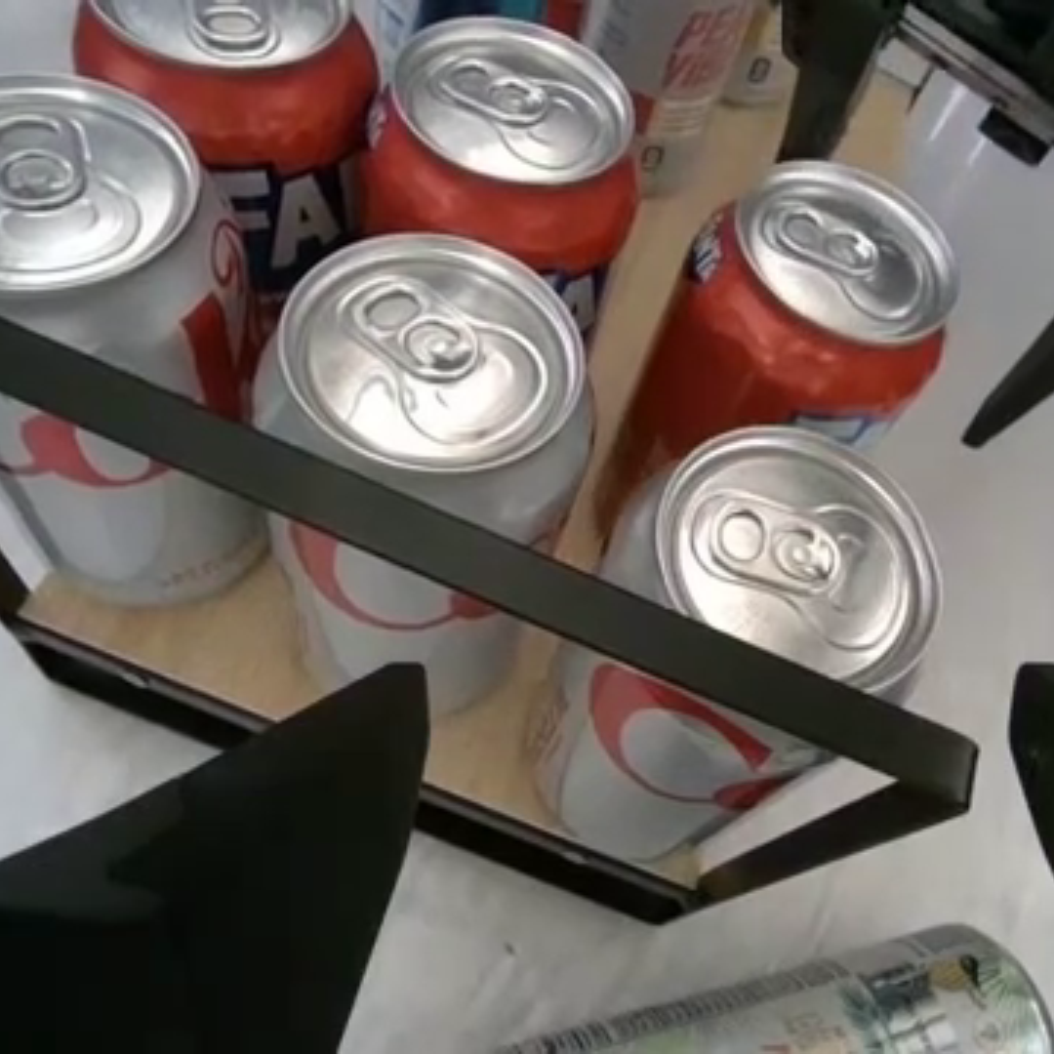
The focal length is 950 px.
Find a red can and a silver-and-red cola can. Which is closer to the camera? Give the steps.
Red can: pixel (815, 291), depth ≈ 20.0 cm
Silver-and-red cola can: pixel (771, 540), depth ≈ 17.0 cm
Depths: 17.0 < 20.0
Closer to the camera: silver-and-red cola can
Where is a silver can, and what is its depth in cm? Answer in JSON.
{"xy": [42, 206], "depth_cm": 16.5}
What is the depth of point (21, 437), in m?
0.182
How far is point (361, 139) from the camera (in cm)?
21.8
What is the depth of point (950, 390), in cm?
43.4
